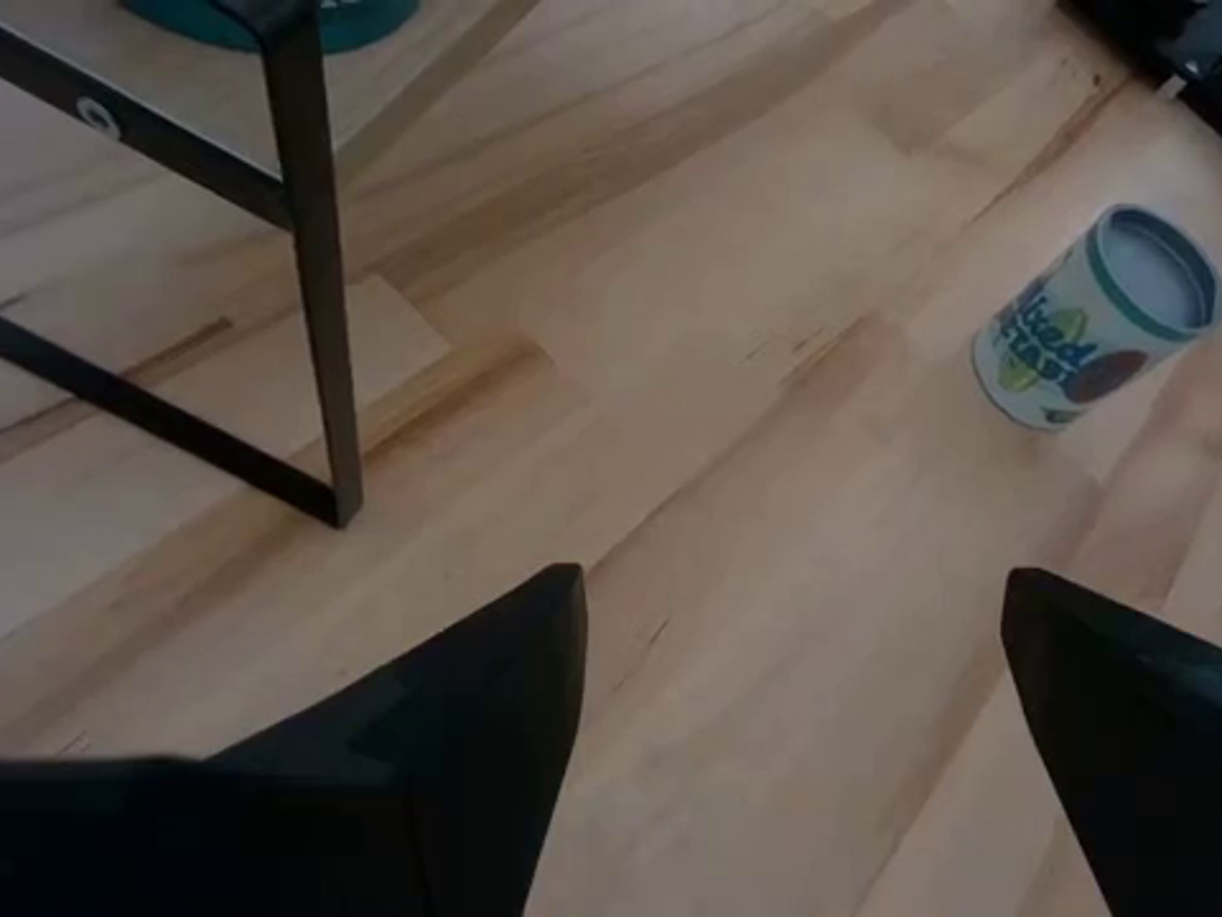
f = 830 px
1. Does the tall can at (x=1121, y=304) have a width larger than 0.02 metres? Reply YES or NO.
YES
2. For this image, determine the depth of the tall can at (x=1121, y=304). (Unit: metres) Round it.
0.32 metres
